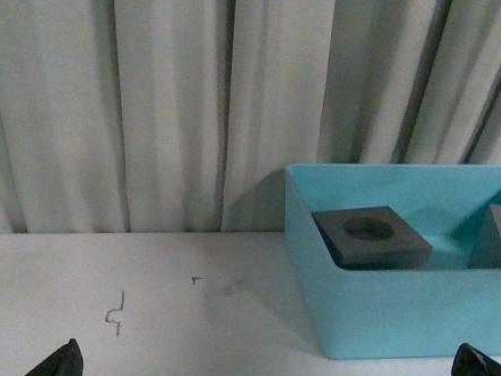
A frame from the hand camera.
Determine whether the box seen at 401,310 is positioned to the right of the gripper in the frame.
Yes

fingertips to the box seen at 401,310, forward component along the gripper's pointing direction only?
9.0 in

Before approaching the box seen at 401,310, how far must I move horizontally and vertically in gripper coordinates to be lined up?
5.8 in to the right and 6.4 in down

